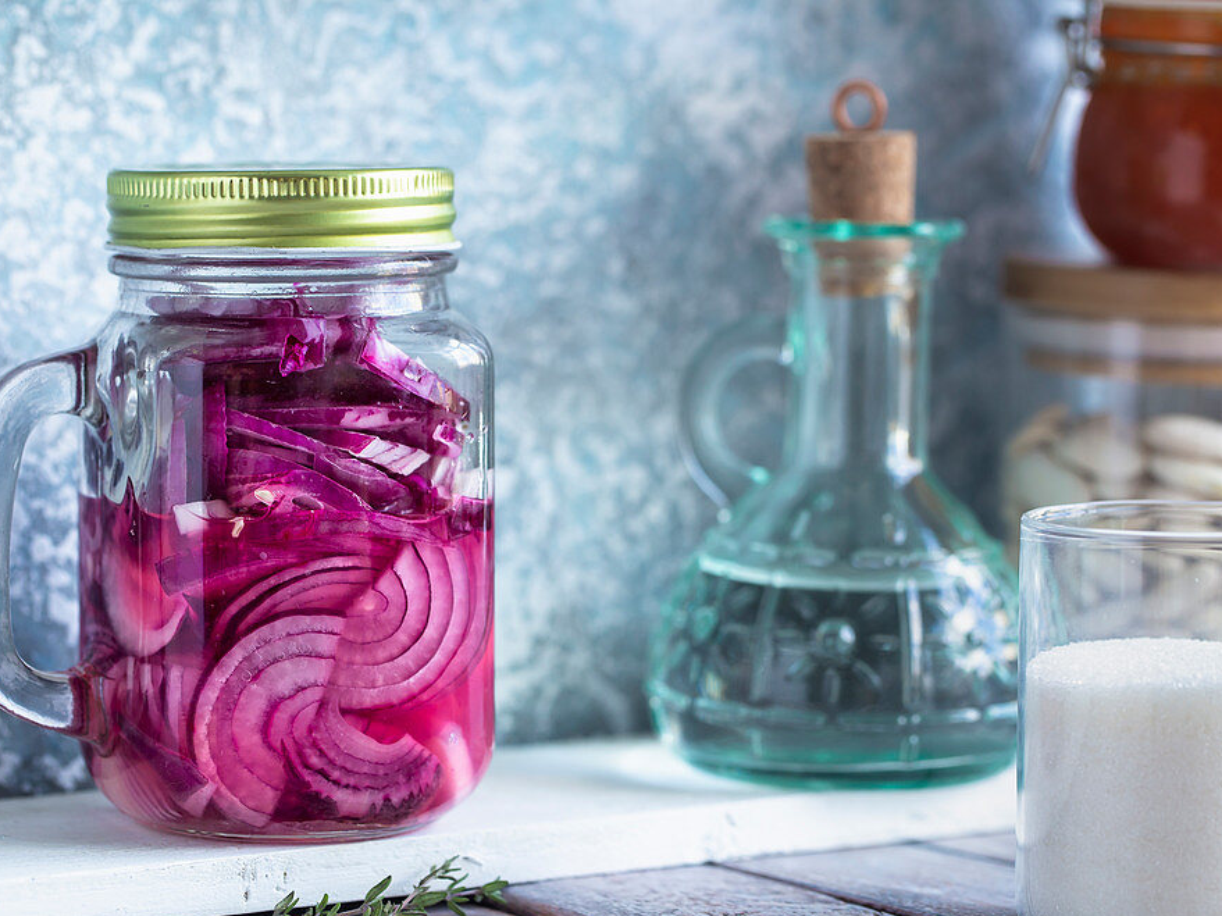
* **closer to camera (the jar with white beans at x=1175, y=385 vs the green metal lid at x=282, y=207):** the green metal lid
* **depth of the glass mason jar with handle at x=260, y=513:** 23.5 in
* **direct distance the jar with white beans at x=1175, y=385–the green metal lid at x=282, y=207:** 9.8 in
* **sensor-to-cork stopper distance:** 26.8 in
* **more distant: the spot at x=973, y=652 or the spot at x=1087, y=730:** the spot at x=973, y=652
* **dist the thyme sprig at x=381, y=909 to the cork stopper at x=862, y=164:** 8.2 in
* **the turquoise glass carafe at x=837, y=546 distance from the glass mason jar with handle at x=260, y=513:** 5.9 in
